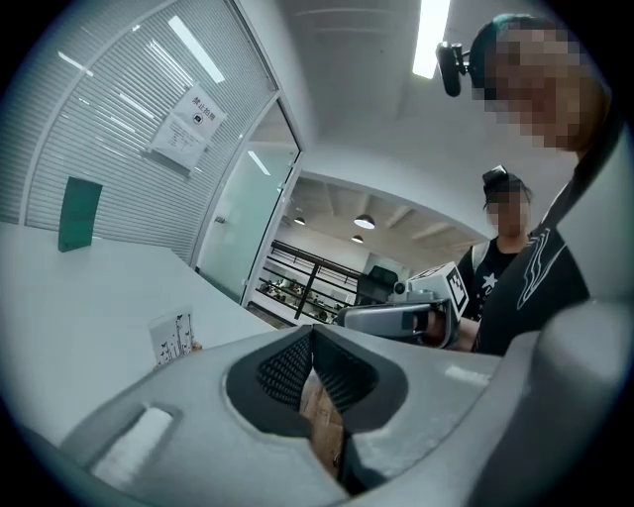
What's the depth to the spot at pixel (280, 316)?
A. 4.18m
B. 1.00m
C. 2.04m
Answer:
C.
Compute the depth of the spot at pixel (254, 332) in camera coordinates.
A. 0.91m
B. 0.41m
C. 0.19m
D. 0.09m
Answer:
B.
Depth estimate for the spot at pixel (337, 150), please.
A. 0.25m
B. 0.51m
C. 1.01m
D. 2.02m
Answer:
D.
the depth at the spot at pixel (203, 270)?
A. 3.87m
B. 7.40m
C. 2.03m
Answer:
C.
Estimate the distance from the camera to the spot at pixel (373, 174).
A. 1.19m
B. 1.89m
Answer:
B.
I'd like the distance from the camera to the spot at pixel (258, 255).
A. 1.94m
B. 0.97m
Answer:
A.
